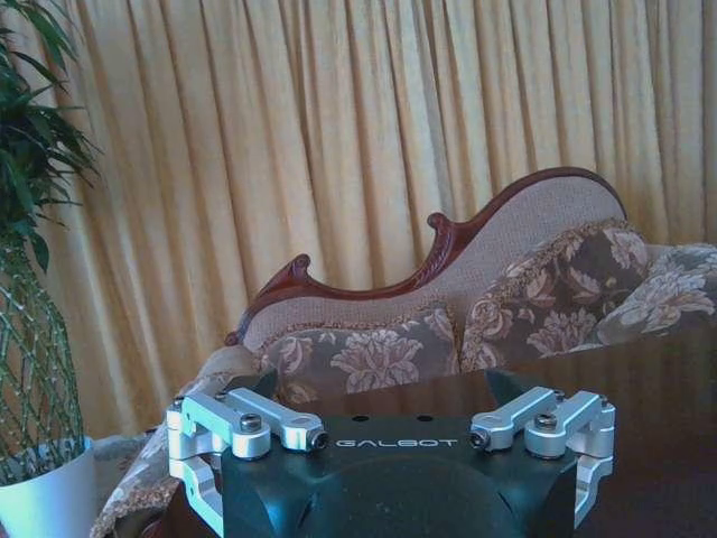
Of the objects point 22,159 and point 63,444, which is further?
point 63,444

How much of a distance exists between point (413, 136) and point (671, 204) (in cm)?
154.5

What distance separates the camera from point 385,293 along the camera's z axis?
1777 millimetres

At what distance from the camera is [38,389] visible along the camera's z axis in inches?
61.72

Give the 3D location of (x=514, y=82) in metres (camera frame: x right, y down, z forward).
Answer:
(0.803, -1.001, 2.289)

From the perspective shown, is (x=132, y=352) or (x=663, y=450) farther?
(x=132, y=352)

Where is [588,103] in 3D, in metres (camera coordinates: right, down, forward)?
(1.203, -0.901, 2.315)

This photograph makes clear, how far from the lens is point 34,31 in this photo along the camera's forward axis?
6.443 feet

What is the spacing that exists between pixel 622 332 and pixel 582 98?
152.2 centimetres

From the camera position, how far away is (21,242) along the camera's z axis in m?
1.554

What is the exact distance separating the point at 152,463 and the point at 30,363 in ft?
3.063

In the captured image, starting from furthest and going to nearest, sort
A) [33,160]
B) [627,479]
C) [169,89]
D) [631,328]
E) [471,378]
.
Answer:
[169,89] → [33,160] → [631,328] → [471,378] → [627,479]

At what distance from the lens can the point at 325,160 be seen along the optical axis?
223.5cm

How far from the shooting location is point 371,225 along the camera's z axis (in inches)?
90.00

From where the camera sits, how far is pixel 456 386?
55.4 cm

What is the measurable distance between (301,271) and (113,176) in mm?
1116

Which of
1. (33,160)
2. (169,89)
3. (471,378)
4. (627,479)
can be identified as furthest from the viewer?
(169,89)

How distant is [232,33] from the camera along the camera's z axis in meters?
2.085

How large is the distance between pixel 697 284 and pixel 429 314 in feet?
2.638

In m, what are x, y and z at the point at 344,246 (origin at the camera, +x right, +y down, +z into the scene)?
(-0.083, -0.147, 2.289)

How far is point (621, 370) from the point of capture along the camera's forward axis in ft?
1.725

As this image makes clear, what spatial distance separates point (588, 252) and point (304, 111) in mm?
1436

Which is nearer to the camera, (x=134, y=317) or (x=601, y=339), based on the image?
(x=601, y=339)
